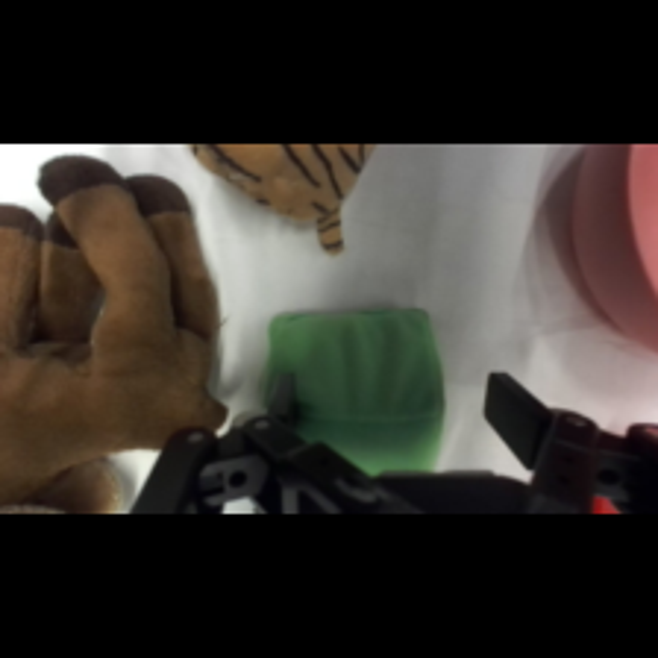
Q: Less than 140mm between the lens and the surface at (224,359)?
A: no
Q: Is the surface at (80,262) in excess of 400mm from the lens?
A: no
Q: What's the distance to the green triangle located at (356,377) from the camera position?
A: Around 155mm.
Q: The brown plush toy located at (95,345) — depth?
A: Its depth is about 137mm.
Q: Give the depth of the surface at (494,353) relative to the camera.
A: That's 199mm.
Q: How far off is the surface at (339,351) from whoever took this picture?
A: It's 158mm away.
